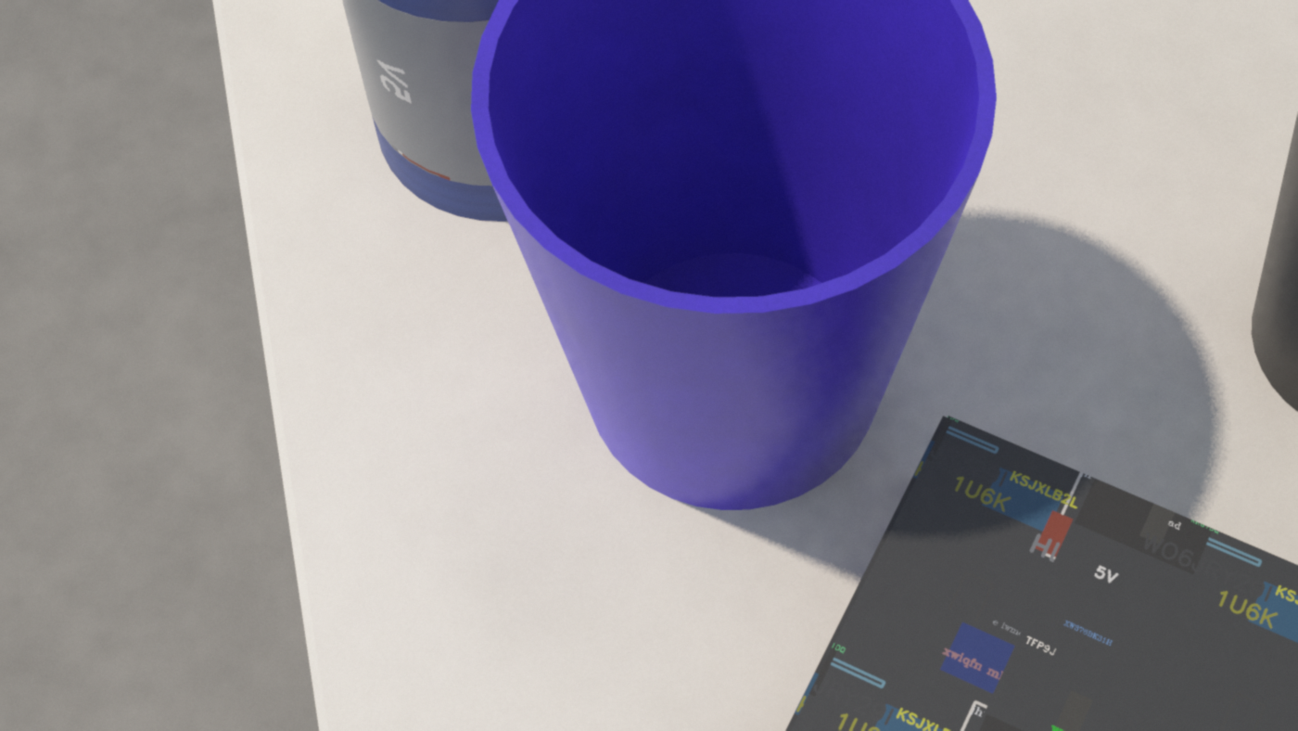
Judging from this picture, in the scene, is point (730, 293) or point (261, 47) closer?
point (730, 293)

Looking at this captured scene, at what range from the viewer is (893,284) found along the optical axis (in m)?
0.37

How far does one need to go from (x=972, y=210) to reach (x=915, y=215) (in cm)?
7.1

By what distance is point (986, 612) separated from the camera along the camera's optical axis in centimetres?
40.8

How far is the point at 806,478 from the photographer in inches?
17.62

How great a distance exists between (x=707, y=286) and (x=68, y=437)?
74.6cm

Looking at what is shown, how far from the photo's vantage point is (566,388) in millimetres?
472

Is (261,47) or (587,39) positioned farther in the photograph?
(261,47)

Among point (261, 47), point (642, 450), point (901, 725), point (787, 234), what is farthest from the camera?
point (261, 47)

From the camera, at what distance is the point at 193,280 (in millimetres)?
1193

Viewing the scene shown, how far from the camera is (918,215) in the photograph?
0.42 metres

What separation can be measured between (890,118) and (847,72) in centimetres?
1.2

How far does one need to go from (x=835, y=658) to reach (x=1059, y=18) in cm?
18.5

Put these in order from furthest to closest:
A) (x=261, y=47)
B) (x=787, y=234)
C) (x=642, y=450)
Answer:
(x=261, y=47) > (x=787, y=234) > (x=642, y=450)

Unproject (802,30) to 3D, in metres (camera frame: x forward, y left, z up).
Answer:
(0.421, -0.030, 0.065)

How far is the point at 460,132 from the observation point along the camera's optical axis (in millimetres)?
462

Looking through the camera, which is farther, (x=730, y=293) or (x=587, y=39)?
(x=730, y=293)

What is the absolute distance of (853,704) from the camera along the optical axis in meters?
0.40

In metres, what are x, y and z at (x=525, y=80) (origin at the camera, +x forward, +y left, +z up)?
(0.399, 0.023, 0.052)

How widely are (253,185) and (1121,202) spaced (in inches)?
7.75

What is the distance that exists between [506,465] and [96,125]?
2.774 ft

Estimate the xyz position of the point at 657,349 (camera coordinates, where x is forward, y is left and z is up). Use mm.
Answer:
(377, -2, 3)

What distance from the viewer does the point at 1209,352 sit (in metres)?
0.47
